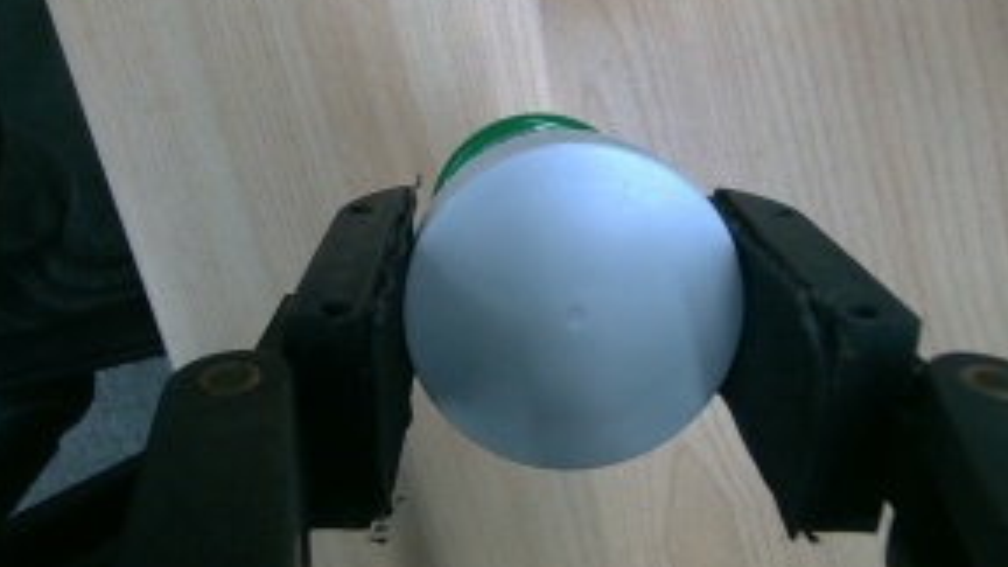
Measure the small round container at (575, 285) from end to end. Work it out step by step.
Real size ≈ 3.8 cm
Edges: (419, 240), (728, 364)
Size in pixels = sqrt((728 - 419)^2 + (364 - 240)^2) = 333 px
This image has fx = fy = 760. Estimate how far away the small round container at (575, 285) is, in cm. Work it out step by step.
Distance = focal length * real size / size in pixels = 760 * 3.8 / 333 = 8.7 cm
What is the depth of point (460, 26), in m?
0.206
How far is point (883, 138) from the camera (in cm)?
21.5
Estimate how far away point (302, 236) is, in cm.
21.2
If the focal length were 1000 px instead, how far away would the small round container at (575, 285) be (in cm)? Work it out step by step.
Distance = focal length * real size / size in pixels = 1000 * 3.8 / 333 = 11.4 cm
